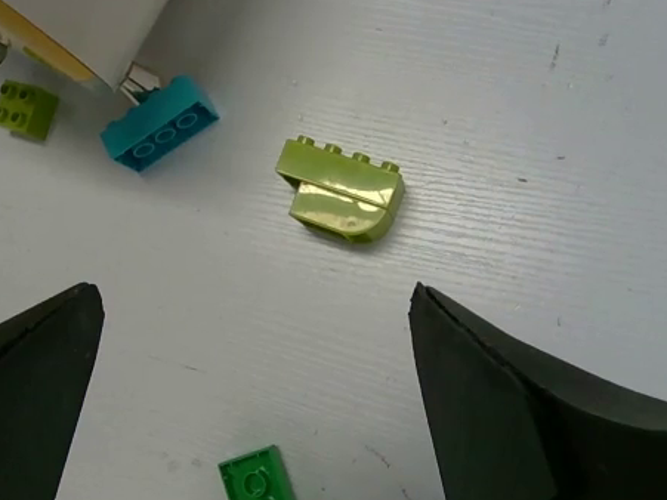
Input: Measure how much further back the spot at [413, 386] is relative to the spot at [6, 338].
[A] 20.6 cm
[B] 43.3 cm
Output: A
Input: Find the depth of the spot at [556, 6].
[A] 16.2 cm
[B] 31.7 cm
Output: B
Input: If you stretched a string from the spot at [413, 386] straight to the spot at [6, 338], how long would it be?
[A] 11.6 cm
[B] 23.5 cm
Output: B
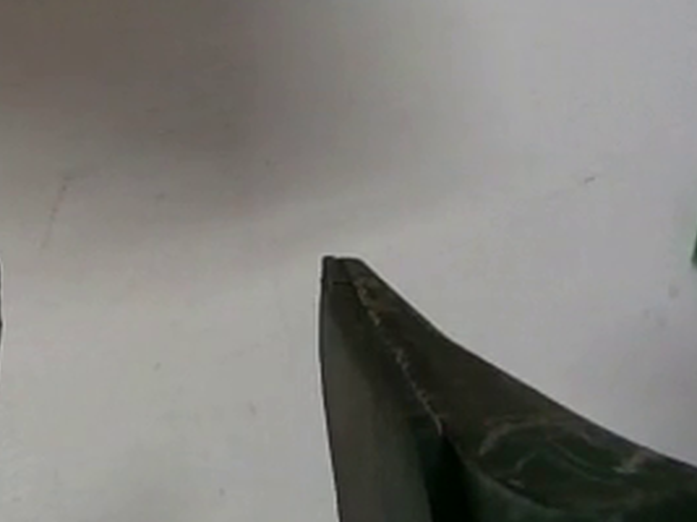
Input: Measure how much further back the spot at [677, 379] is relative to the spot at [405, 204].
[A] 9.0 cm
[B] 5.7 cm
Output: B
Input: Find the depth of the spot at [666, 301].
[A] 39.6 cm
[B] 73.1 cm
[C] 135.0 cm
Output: A
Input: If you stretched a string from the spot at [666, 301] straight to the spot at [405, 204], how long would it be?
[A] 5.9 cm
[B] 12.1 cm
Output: B
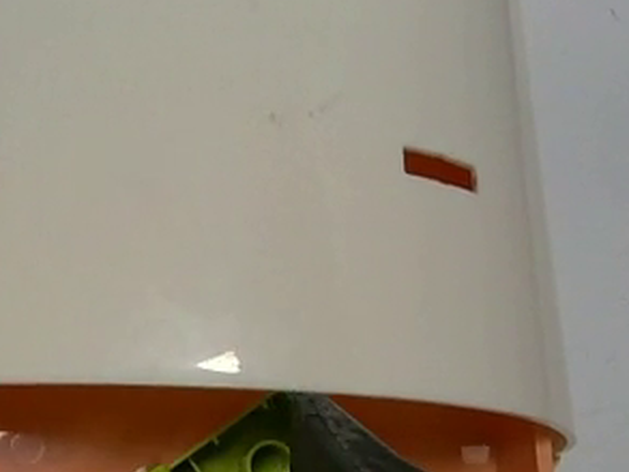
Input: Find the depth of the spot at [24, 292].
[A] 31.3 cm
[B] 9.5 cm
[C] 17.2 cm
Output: C
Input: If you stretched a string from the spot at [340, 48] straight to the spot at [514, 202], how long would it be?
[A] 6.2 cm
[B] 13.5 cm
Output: A
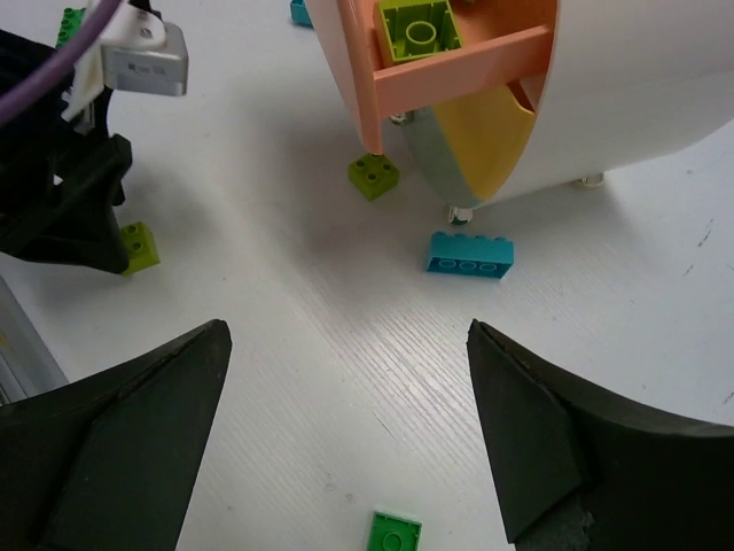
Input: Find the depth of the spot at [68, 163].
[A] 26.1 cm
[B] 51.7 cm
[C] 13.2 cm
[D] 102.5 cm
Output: A
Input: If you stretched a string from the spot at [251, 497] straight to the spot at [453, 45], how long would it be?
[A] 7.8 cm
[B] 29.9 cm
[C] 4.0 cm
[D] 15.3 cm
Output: B
